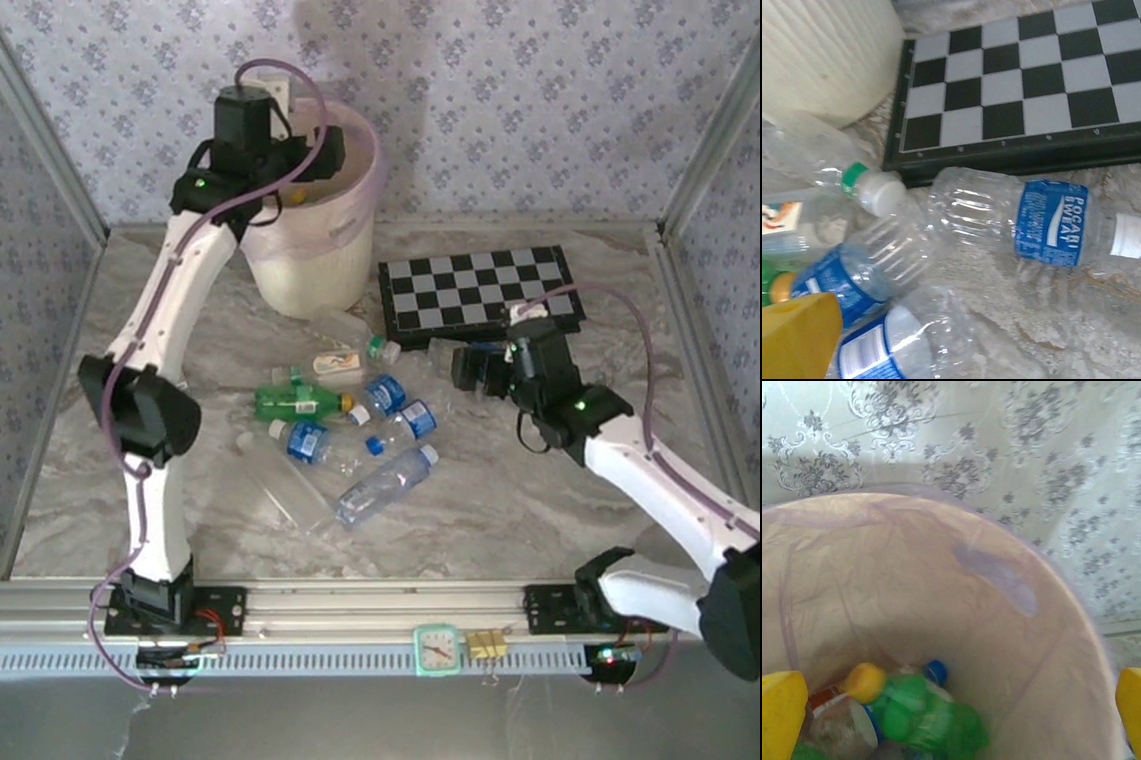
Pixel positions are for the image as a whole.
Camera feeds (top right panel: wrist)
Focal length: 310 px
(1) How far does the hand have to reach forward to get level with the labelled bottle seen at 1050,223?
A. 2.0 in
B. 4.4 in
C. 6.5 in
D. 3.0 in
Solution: B
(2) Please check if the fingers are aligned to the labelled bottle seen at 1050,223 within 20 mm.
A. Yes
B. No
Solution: B
